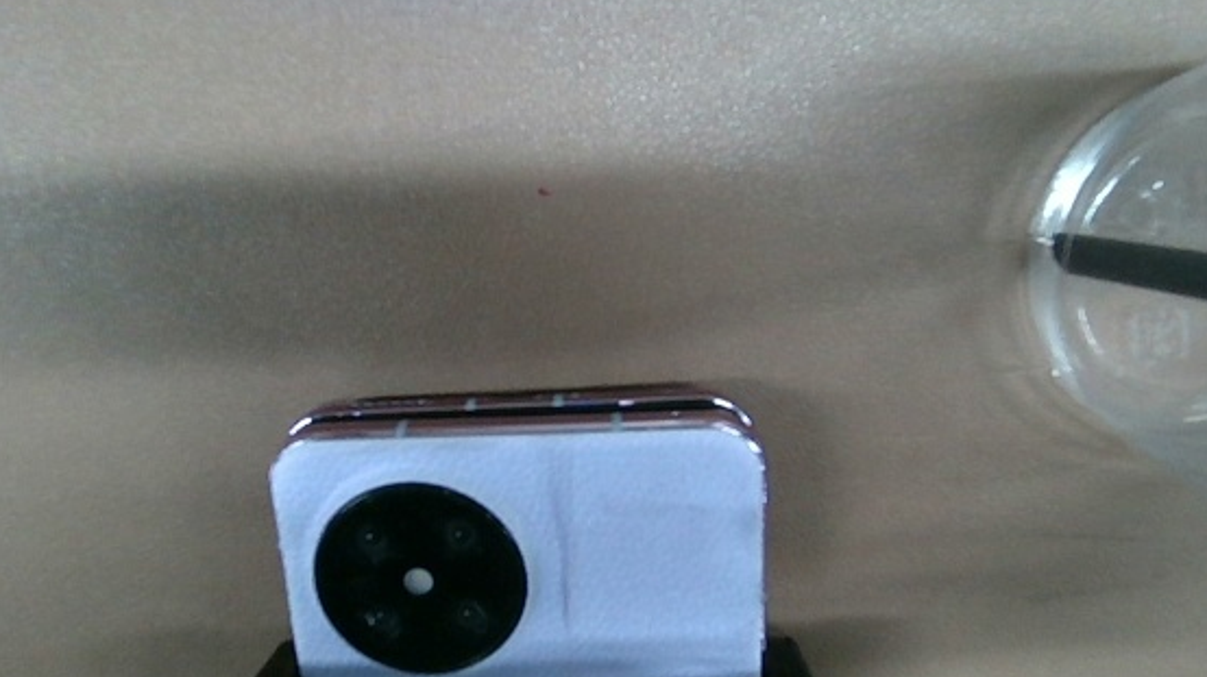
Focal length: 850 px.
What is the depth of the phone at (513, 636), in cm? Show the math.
True size ≈ 7.2 cm
Opposite edges: (297, 646), (763, 626)
Size in pixels = sqrt((763 - 297)^2 + (646 - 626)^2) = 466 px
Distance from the camera = focal length * true size / size in pixels = 850 * 7.2 / 466 = 13.1 cm
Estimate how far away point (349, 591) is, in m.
0.125
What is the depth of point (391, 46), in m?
0.127
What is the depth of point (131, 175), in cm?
13.1
